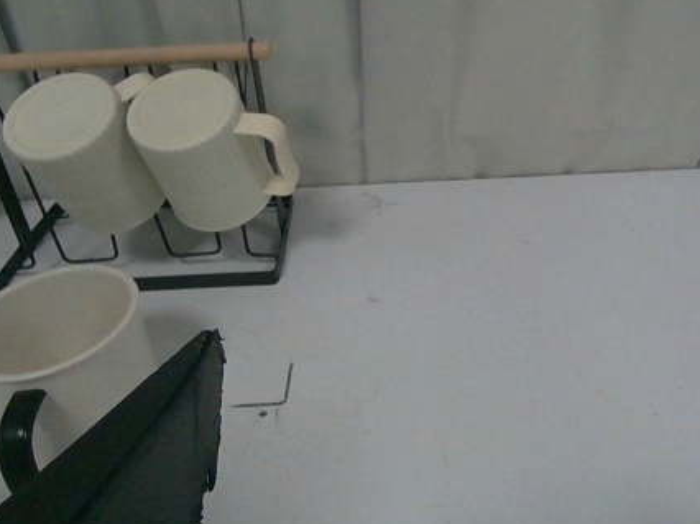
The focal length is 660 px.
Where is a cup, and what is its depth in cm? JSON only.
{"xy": [198, 138], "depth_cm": 41.9}
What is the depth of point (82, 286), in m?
0.403
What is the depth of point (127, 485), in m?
0.071
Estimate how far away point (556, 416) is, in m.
0.405
